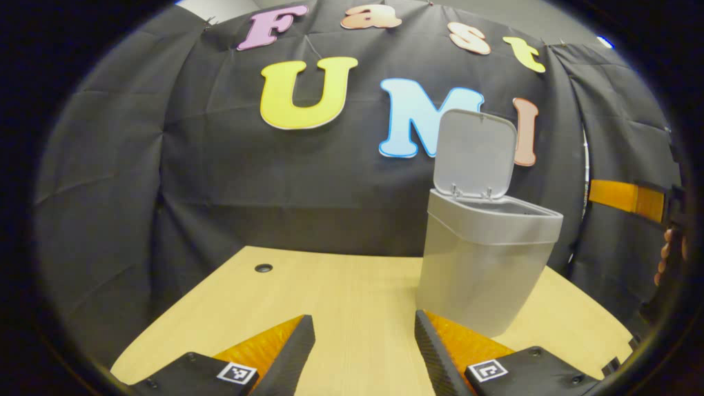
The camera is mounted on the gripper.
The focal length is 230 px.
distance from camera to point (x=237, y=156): 684 mm
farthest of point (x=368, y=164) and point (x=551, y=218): point (x=368, y=164)
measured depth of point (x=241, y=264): 592 mm
